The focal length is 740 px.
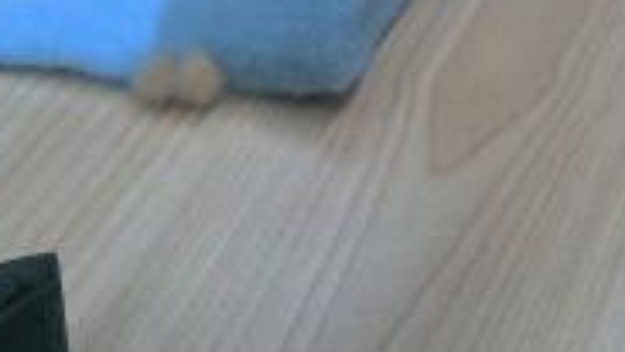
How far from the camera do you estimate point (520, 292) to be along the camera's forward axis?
12.4cm

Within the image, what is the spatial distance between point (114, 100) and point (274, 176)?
4.3 cm

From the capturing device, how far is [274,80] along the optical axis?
152mm

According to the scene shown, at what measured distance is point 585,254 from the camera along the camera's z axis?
0.416ft

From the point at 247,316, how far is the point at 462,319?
37mm

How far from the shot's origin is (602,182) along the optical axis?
13.7cm

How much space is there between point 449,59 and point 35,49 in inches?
3.56

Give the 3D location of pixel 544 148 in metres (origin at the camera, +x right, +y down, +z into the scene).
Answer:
(0.045, -0.005, 0.143)

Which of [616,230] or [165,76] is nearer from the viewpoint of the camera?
[616,230]

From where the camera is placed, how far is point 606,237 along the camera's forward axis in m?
0.13

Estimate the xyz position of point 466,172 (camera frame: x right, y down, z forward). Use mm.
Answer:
(30, 0, 142)

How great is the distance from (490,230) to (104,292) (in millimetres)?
70

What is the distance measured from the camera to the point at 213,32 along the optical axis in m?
0.16

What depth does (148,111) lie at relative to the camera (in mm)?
162

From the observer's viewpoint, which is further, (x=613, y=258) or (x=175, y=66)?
(x=175, y=66)

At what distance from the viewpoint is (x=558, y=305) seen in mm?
121

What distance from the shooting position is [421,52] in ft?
0.54

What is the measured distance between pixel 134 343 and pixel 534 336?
0.07m

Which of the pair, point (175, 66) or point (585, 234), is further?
point (175, 66)

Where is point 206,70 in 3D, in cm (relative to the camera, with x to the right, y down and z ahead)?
(-2.1, -2.1, 15.6)

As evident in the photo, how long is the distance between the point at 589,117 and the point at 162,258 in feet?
0.29
